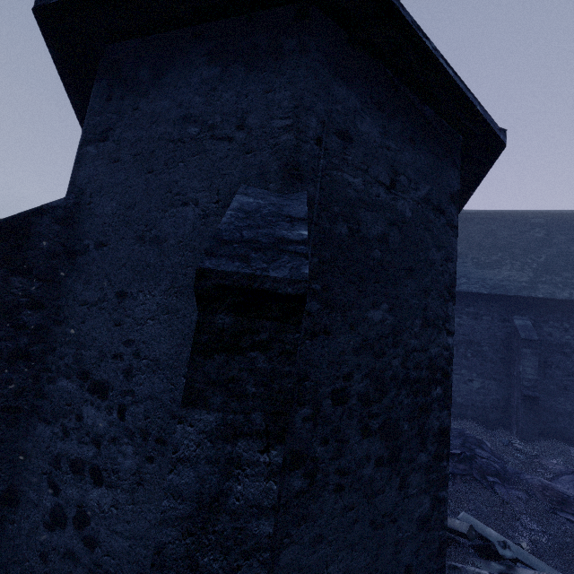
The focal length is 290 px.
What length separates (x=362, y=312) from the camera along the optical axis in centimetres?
333

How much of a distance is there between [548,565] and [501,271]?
14.4 m

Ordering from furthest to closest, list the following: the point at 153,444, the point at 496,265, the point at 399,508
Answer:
the point at 496,265 → the point at 399,508 → the point at 153,444

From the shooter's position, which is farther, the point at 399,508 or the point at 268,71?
the point at 399,508

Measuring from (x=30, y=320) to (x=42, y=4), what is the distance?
3.74 m

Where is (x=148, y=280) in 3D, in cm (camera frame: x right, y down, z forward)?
(-149, -7, 309)

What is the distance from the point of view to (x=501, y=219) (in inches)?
729

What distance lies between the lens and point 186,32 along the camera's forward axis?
361 centimetres

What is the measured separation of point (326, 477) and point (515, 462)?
10.9m

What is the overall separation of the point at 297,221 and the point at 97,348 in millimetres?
2576

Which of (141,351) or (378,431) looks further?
(378,431)

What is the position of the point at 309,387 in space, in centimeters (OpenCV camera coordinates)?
(23, 100, 286)

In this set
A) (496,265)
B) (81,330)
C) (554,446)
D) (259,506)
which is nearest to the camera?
(259,506)

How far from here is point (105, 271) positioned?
3.28 m

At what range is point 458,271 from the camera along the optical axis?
16359 millimetres

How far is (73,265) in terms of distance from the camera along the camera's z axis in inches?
135

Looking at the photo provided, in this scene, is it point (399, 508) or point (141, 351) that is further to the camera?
point (399, 508)

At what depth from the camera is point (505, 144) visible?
14.5 ft

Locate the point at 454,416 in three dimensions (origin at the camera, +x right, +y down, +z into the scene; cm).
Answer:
(851, 659, 1459)

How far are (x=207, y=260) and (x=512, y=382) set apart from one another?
17556 mm

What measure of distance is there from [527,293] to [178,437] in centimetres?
1801

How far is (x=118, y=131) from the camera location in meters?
3.63

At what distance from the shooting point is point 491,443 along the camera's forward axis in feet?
36.8
